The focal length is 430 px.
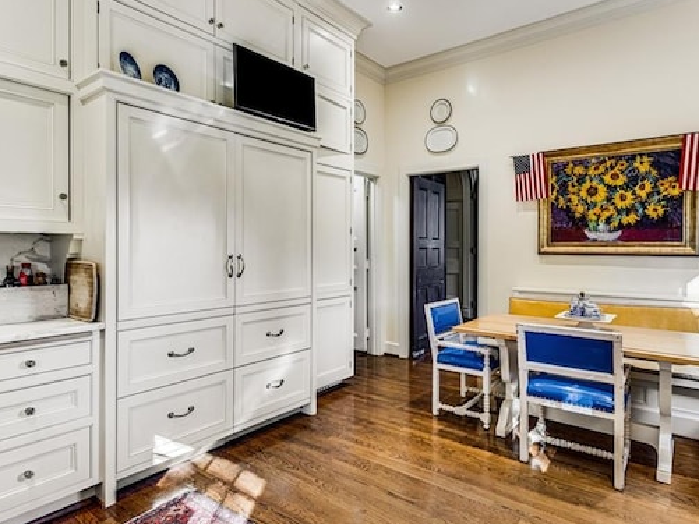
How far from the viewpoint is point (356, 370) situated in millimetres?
4562

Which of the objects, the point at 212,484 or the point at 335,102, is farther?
the point at 335,102

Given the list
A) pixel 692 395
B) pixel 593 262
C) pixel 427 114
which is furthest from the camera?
pixel 427 114

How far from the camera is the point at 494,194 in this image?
14.1 ft

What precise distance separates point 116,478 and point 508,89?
4417 mm

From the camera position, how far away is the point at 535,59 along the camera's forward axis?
399cm

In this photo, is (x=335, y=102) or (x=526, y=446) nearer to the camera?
(x=526, y=446)

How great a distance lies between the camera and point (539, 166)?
3925 millimetres

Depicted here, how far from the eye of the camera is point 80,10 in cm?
232

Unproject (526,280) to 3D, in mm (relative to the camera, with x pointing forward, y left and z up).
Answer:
(4103, -1759, -185)

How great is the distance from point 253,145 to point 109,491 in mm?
2084

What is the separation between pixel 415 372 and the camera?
175 inches

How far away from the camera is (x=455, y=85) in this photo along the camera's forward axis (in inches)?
179

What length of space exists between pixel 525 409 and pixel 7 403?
8.55 feet

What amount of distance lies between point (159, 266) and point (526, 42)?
12.7 ft

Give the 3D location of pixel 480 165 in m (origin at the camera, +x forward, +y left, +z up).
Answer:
(4.37, -1.39, 1.03)

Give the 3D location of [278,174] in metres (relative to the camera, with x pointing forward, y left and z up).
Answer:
(3.01, 0.49, 0.62)

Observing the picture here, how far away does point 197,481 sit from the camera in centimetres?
246

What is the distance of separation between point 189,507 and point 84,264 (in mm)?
1338

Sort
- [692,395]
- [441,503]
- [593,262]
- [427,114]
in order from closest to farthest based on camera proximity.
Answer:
[441,503]
[692,395]
[593,262]
[427,114]

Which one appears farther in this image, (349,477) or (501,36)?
(501,36)

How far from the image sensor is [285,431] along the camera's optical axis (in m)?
3.07

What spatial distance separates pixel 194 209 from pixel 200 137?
43 centimetres
